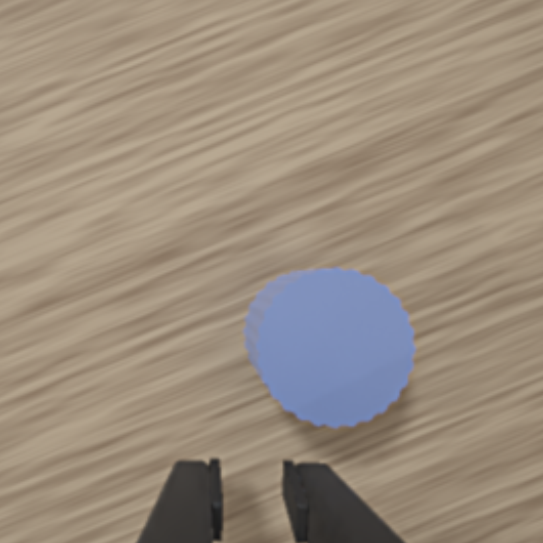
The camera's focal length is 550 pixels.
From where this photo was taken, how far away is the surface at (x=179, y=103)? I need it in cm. roughly 11 centimeters
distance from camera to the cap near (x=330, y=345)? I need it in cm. roughly 9 centimeters
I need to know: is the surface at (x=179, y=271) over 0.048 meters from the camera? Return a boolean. true
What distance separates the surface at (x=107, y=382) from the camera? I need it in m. roughly 0.11 meters
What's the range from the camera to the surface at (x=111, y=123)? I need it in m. roughly 0.11 meters
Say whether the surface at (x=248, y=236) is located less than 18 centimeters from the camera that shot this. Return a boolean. true
